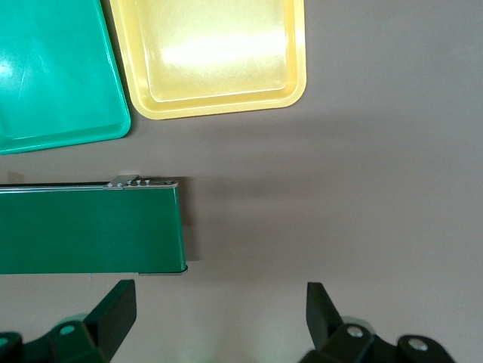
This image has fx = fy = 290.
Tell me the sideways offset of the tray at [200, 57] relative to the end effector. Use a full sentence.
The off-center distance of the tray at [200, 57] from the gripper centerline is 5.2 centimetres to the left.

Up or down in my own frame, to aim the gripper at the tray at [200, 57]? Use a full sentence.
For pointing at the tray at [200, 57], the required vertical shift in the tool frame is up.

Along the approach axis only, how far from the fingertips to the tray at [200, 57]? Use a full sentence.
The gripper's remaining advance to be level with the tray at [200, 57] is 31.0 centimetres.

